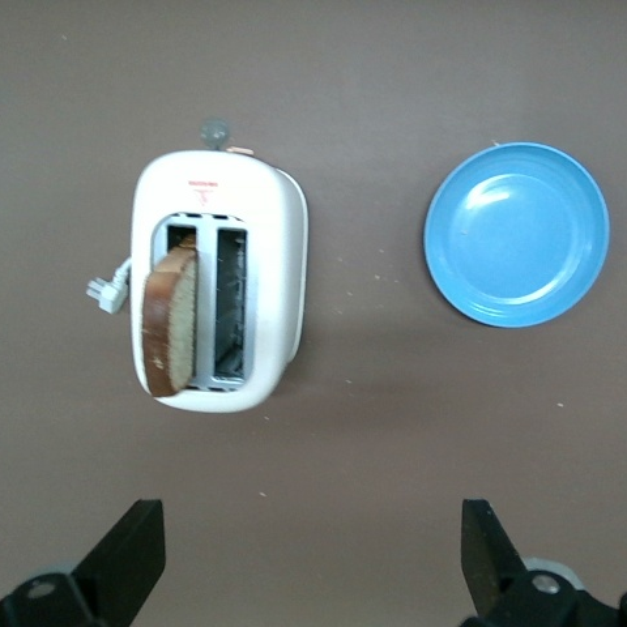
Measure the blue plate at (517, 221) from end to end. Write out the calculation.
Physical size ~ 19.8 cm
Edges: (425, 235), (608, 235)
Size in pixels = 608 - 425 = 183 px
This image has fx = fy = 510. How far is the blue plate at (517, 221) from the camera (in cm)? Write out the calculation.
Depth = focal length * physical size / size in pixels = 510 * 19.8 / 183 = 55.2 cm
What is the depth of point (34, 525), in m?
0.644
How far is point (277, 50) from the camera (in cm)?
53.6
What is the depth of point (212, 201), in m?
0.407
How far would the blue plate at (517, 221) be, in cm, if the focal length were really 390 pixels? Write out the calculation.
Depth = focal length * physical size / size in pixels = 390 * 19.8 / 183 = 42.2 cm
